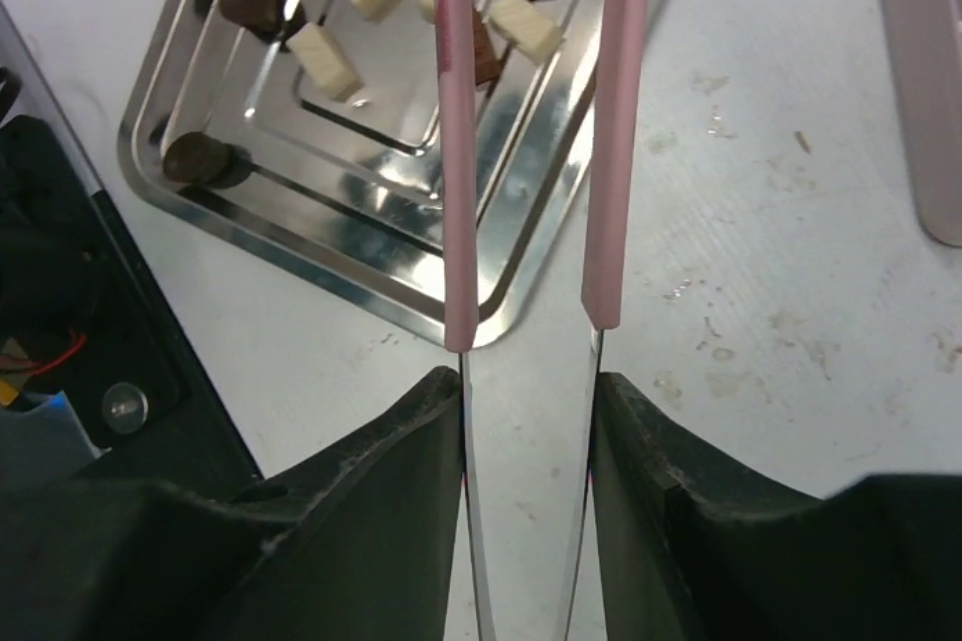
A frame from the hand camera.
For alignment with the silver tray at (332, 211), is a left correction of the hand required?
yes
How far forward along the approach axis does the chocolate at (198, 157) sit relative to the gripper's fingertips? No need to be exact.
19 cm
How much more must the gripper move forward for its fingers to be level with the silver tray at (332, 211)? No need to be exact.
18 cm
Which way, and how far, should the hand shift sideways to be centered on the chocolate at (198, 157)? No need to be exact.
left by 18 cm
